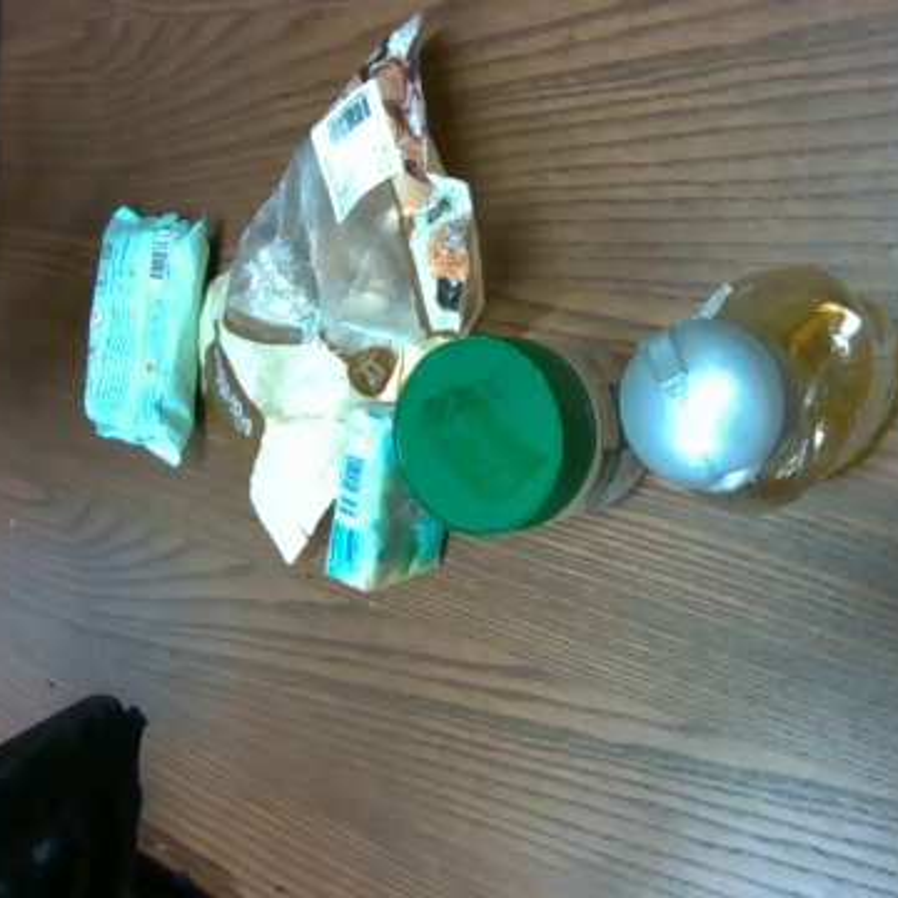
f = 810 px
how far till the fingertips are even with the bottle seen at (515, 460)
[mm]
Approximately 160 mm.
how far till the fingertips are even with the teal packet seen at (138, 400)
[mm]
Approximately 327 mm.
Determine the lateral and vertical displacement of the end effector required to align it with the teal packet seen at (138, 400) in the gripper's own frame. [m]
0.228 m to the left / 0.085 m down.
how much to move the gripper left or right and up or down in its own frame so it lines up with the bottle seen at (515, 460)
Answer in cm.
1.6 cm to the left / 4.0 cm down.
